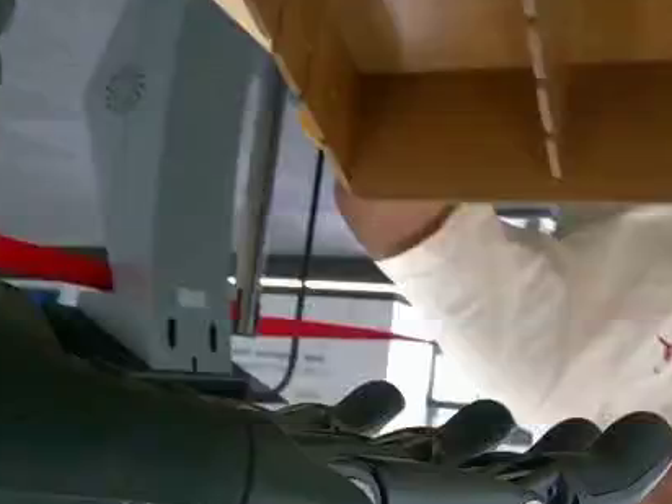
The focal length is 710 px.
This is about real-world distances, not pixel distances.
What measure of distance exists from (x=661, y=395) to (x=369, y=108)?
62.5 centimetres

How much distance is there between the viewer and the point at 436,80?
0.317 metres

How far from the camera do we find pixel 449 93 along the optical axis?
0.312m

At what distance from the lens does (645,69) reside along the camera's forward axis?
27.3 centimetres

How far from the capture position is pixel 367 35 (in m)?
0.309

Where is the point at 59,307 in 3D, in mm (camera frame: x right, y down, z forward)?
(-432, 89, 1212)

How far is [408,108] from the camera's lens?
1.046 ft

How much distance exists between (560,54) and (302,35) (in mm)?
98

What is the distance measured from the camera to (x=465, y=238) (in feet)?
2.283

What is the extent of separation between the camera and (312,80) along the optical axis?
0.942 feet

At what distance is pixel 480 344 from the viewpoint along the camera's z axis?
736mm

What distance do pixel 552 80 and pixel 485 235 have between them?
0.477 m

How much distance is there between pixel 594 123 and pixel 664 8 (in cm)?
5.0

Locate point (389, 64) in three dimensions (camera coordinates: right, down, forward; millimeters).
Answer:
(25, -85, 323)

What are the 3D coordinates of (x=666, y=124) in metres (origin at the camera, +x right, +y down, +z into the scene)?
(0.130, -0.051, 0.262)

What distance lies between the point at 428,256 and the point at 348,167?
1.239 ft

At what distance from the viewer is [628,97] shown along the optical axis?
0.272 m

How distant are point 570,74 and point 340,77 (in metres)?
0.098
